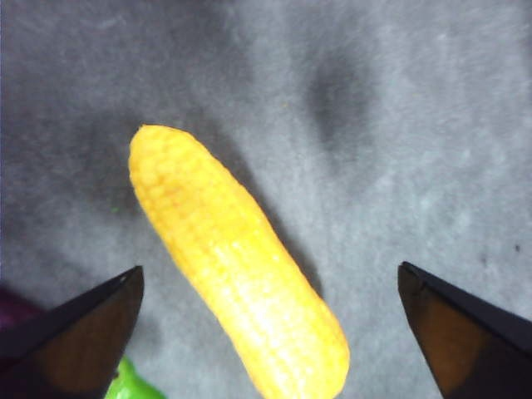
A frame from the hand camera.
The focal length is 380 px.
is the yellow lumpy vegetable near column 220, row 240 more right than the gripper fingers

no

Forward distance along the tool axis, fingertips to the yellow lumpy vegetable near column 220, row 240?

around 10 millimetres

